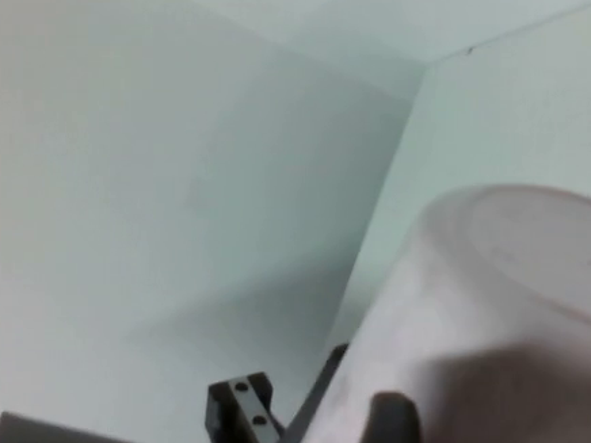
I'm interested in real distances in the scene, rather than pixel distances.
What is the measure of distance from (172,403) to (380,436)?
3.796ft

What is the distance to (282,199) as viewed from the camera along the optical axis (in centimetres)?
123.3

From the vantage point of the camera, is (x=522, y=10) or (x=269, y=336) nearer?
(x=522, y=10)

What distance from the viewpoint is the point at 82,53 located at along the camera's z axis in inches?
43.62

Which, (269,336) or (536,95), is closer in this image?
(536,95)

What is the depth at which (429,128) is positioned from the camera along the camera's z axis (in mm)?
1131

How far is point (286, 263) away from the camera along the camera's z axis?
1.247m

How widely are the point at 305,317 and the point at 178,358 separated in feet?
0.669

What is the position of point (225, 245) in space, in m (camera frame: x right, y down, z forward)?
(-0.103, 0.036, 1.210)

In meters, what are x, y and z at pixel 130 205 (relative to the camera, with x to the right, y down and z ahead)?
(-0.229, -0.023, 1.156)

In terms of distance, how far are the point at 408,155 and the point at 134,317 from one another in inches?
17.93

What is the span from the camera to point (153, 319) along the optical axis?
46.73 inches

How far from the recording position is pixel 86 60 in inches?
43.75

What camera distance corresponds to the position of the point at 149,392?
47.20 inches

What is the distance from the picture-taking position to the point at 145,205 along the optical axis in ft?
3.817

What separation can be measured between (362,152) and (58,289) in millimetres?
489

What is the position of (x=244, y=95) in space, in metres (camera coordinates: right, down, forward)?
(-0.073, -0.183, 1.192)

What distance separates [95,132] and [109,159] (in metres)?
0.040

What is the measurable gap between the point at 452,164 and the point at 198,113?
14.77 inches

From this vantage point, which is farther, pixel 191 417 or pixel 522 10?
pixel 191 417

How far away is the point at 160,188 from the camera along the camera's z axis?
116.7 centimetres
